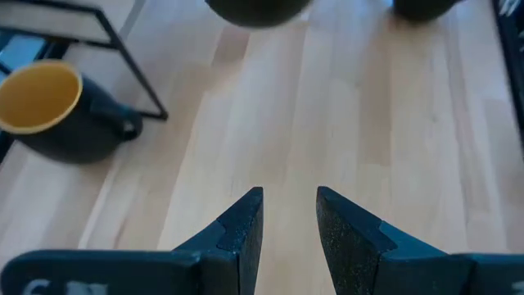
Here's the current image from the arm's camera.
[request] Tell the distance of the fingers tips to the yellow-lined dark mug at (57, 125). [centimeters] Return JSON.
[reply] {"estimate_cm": 26.7}
